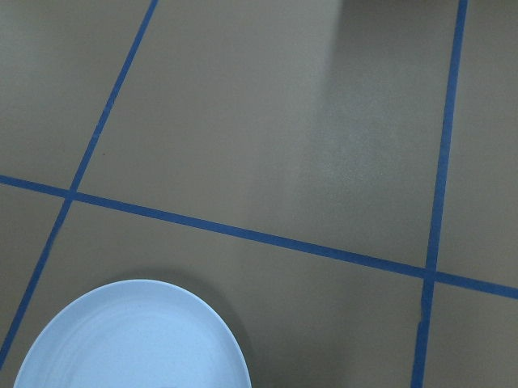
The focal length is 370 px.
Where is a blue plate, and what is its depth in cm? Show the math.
Location: (133, 340)
Edges: (40, 333), (231, 333)
Size in the image = 231 - 40 = 191 px
Real size ~ 18.9 cm
Depth = focal length * real size / size in the image = 370 * 18.9 / 191 = 36.6 cm
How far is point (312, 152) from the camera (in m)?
0.417
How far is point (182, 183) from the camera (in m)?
0.424
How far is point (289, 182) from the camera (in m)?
0.409
